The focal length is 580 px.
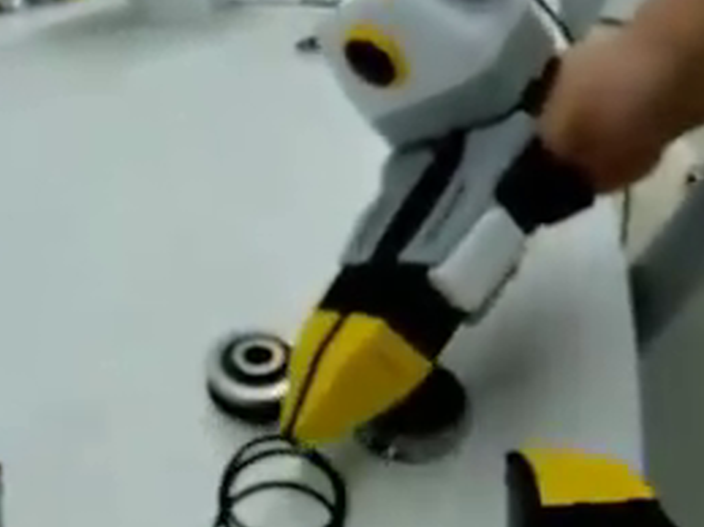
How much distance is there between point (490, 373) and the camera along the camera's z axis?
25.8 centimetres

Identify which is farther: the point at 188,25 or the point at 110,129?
the point at 188,25

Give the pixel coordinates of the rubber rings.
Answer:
(284, 512)

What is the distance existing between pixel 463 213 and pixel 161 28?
744 mm

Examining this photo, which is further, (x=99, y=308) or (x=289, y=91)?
(x=289, y=91)

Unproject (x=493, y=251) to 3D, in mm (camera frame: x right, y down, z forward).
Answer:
(45, -3, 180)

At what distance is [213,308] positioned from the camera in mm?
281

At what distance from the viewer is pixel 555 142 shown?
202 mm

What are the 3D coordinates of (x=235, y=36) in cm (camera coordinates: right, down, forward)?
(-15.2, -30.5, 72.5)

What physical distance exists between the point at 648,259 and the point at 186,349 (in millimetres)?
276

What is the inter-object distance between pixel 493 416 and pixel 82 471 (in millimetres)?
167

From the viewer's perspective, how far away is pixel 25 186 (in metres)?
0.363

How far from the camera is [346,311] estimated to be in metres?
0.213

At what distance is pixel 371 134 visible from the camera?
46.6 centimetres

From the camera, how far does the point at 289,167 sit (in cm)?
41.2

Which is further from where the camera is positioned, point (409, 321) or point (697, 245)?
point (697, 245)

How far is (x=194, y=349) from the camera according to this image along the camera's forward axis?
10.07 inches

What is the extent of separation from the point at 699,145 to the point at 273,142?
2.970 m
